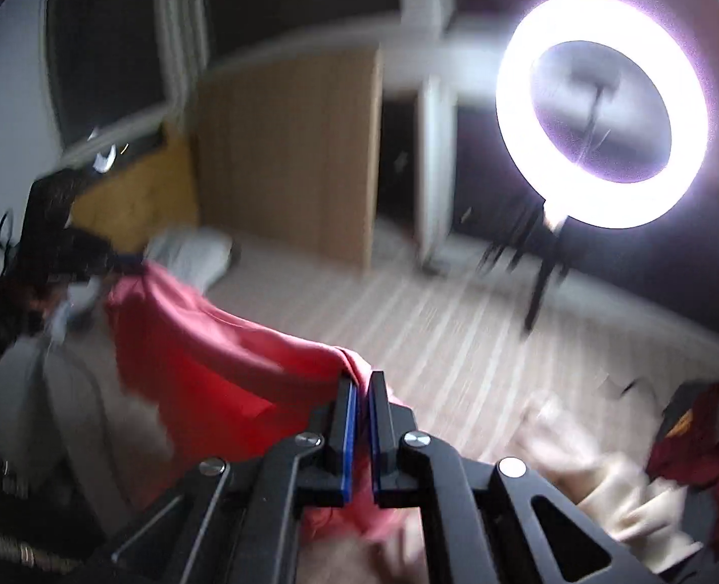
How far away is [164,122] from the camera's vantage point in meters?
0.63

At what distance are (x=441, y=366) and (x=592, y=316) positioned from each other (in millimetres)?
328

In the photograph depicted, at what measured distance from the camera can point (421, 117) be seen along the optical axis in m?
0.47

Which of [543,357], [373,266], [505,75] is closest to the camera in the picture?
[505,75]

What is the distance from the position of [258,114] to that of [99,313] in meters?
0.60

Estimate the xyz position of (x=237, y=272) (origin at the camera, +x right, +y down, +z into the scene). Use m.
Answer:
(-0.264, -0.043, 0.634)

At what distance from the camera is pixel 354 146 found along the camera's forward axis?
19.51 inches

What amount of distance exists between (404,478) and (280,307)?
1.632 ft

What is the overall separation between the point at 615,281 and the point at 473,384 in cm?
39.7

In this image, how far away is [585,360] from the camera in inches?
15.44

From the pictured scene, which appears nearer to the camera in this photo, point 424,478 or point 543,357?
point 424,478

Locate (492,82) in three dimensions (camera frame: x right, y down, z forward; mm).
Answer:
(197, -314, 354)

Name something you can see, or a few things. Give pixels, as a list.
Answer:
- cream sweater (609,491)
- lit ring light (602,112)

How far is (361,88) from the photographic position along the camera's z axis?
43.8 centimetres

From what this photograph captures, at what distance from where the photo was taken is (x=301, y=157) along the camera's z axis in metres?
0.56

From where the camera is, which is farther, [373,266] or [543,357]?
[373,266]

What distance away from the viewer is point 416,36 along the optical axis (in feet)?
1.19

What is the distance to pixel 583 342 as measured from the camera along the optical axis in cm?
41.9
